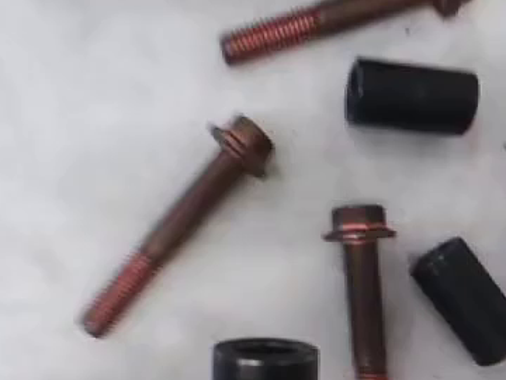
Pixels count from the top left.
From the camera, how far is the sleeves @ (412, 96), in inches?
7.4 in.

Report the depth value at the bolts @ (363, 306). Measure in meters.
0.194 m.

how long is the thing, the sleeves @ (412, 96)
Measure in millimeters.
36 mm.

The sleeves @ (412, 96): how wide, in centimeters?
1.7 cm.

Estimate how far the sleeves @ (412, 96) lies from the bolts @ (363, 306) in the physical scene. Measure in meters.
0.059 m.

